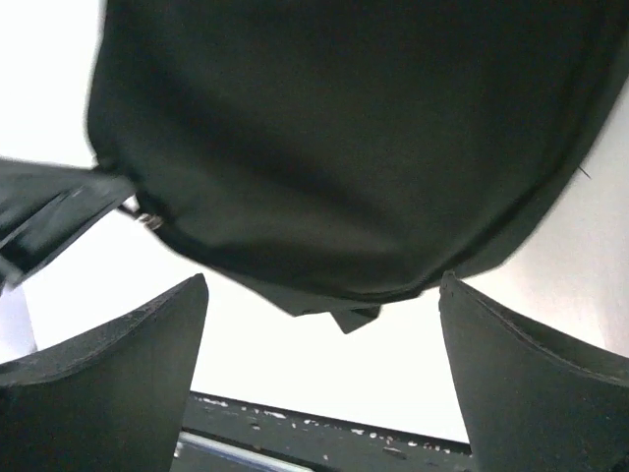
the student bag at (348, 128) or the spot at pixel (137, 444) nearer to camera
It looks like the spot at pixel (137, 444) is nearer.
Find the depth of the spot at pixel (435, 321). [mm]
Depth: 282 millimeters.
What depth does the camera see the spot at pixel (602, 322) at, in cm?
22.3 centimeters or so.
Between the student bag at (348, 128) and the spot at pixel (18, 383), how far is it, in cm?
Estimated: 18.5 centimeters.
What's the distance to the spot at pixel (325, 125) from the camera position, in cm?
The depth is 22.3 centimeters.
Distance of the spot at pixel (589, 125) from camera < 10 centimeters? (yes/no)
No
